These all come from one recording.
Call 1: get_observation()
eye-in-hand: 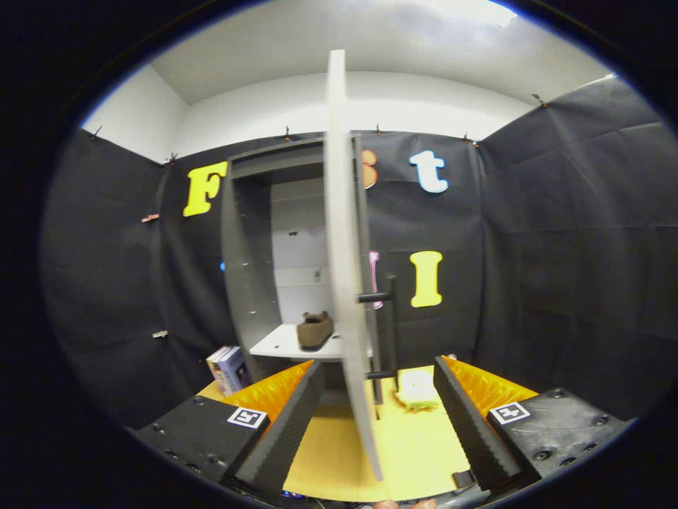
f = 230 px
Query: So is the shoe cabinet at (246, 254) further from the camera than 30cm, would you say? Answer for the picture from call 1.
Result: Yes
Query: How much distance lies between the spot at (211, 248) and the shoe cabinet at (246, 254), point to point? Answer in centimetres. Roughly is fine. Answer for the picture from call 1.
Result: 50cm
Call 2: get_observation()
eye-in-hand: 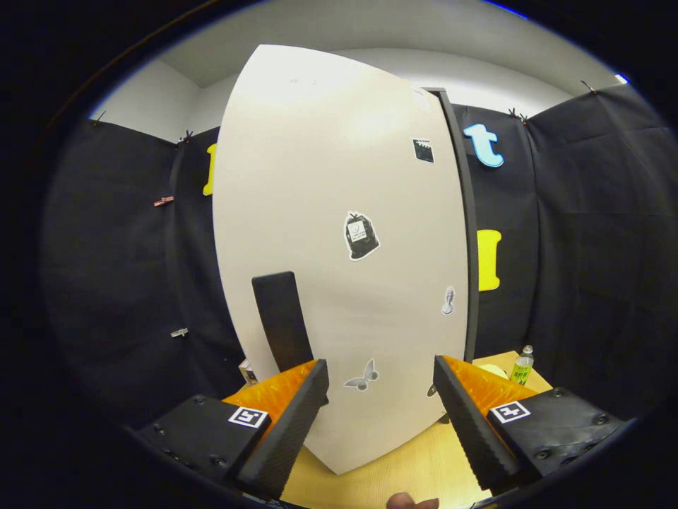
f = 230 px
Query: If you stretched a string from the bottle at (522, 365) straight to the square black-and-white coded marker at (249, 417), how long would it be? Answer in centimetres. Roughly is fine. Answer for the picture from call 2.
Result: 79cm
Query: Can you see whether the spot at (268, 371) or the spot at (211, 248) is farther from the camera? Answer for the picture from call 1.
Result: The spot at (211, 248)
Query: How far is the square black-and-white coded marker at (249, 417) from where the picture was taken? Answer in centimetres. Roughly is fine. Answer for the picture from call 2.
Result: 7cm
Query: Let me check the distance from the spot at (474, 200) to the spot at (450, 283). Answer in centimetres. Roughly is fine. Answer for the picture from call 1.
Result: 56cm
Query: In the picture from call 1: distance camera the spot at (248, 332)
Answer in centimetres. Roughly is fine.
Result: 60cm
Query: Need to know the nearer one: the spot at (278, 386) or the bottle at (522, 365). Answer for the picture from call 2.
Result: The spot at (278, 386)
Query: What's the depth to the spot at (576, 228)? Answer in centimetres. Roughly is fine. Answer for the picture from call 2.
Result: 62cm
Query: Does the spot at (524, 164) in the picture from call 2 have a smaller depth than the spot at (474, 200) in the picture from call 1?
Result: Yes
